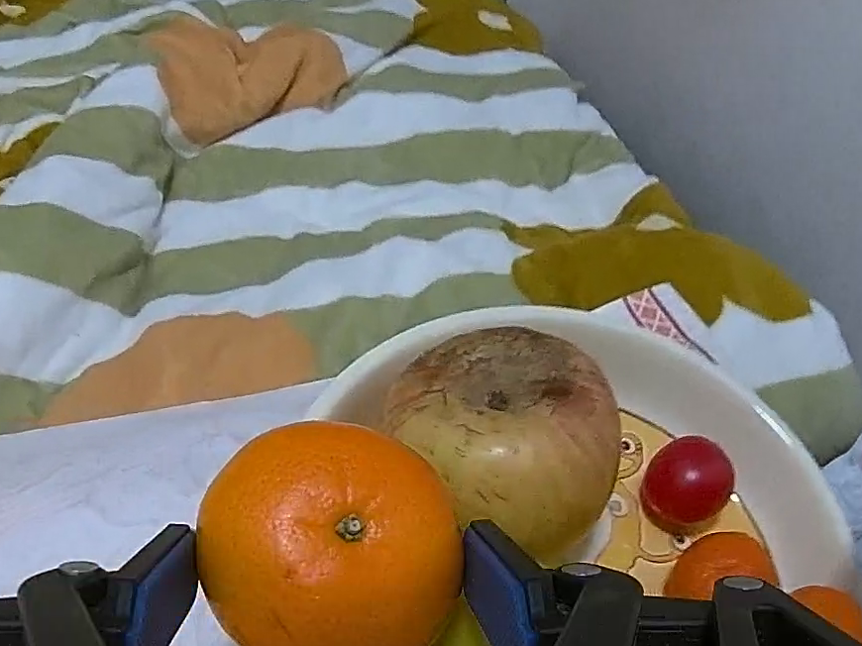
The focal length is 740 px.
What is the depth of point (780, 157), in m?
0.691
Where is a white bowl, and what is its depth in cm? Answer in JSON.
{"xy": [661, 380], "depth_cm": 26.0}
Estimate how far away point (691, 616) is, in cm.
9.6
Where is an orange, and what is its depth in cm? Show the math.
Pixel: (331, 550)
Endpoints: (197, 553), (462, 553)
Apparent size = 462 − 197 = 265 px
Actual size ≈ 5.2 cm
Depth = focal length × actual size ÷ apparent size = 740 × 5.2 ÷ 265 = 14.5 cm
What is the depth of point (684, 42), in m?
0.790
